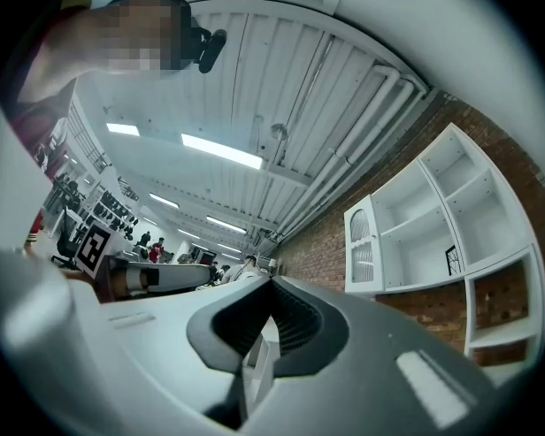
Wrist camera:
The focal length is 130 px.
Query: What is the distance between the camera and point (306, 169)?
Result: About 1.964 m.
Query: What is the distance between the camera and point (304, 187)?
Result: About 1.996 m.
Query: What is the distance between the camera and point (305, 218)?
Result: About 2.377 m.
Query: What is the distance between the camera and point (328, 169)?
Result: About 1.416 m.
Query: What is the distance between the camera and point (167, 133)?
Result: About 1.734 m.
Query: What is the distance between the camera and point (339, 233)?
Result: About 1.557 m.
